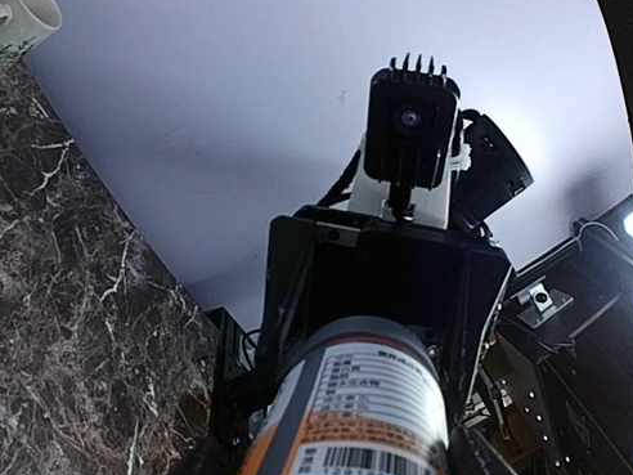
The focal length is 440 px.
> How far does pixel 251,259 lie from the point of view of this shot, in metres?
0.802 m
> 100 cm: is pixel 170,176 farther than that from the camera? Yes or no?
No
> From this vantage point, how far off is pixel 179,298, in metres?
0.689 m
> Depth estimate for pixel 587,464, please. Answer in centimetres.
467.2 cm
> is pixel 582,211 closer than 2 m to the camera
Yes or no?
Yes
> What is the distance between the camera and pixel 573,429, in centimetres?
513.4 cm
